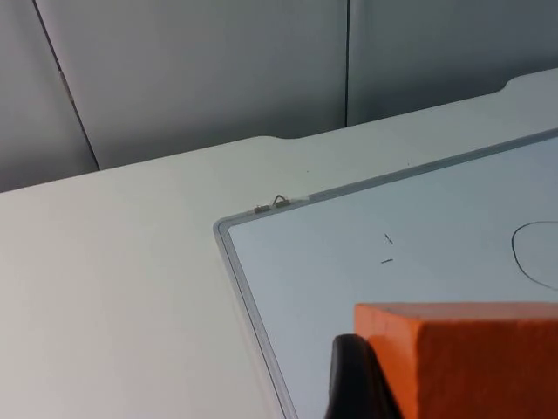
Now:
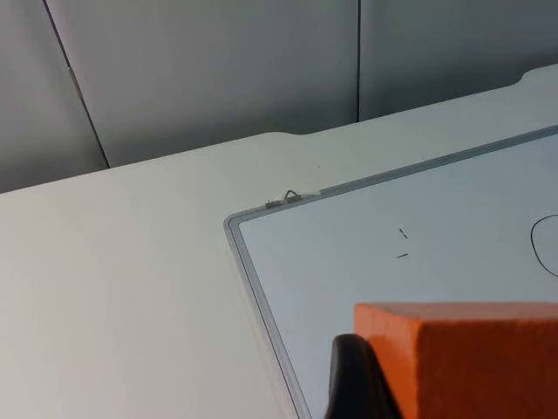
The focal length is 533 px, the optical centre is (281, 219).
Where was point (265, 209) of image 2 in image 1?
[254, 214]
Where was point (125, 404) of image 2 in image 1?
[117, 407]
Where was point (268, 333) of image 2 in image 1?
[256, 336]
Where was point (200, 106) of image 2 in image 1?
[190, 110]
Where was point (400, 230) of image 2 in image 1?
[386, 235]
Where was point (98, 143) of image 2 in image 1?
[88, 145]
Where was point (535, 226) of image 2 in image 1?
[516, 233]
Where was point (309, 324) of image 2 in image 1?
[297, 328]
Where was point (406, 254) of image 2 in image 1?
[391, 259]
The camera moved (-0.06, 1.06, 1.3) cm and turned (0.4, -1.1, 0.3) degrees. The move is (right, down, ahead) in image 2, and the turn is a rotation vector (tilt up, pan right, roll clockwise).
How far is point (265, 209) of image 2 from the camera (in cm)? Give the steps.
Same point in image 1: (254, 214)
Lens distortion: small
Without the rotation = (254, 214) rotated by (-0.4, 1.1, -0.3) degrees = (264, 218)
Parallax in y = 218 - 209 = 9 px, too small to triangulate
Depth: about 65.0 cm
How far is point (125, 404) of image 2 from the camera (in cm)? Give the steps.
Same point in image 1: (117, 407)
Lens distortion: small
Without the rotation = (117, 407) rotated by (-0.4, 1.1, -0.3) degrees = (129, 411)
Parallax in y = 411 - 404 = 7 px, too small to triangulate
Depth: about 47.3 cm
